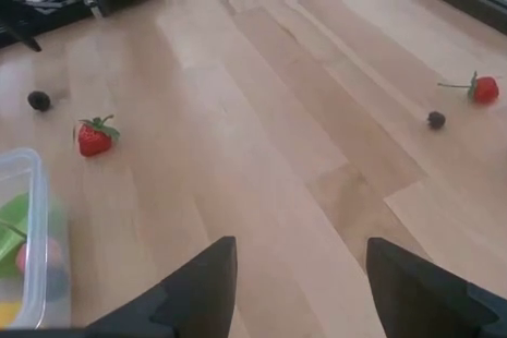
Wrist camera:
- The tiny dark berry at (435,119): left or right of the hand?
= right
- From the tips of the fingers, how far forward along the approach axis is the tiny dark berry at (435,119)? [m]
= 0.232
